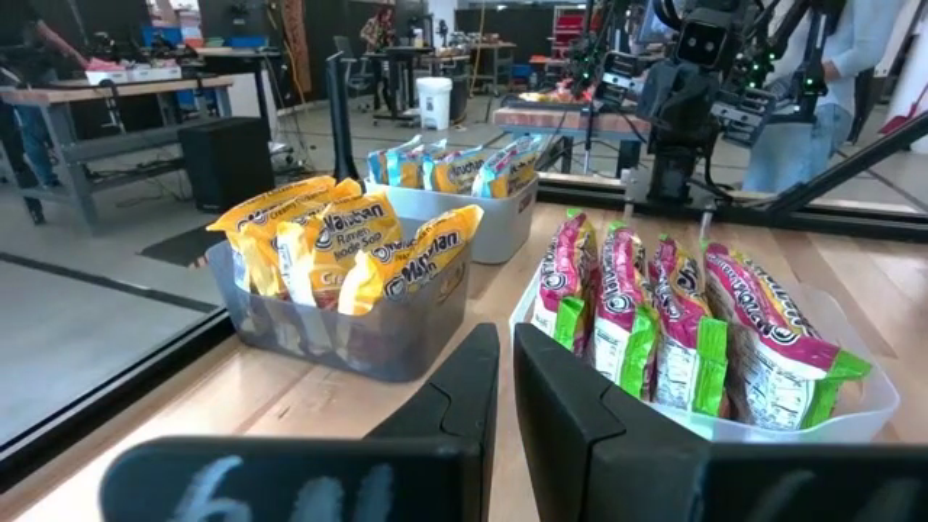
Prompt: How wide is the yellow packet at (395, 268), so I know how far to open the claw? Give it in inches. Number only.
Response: 1.3

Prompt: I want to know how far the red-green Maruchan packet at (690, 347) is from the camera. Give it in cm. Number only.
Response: 23.8

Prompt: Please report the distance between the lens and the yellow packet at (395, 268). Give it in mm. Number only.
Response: 320

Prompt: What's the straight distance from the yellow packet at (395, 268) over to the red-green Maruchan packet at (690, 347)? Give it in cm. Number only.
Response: 18.6

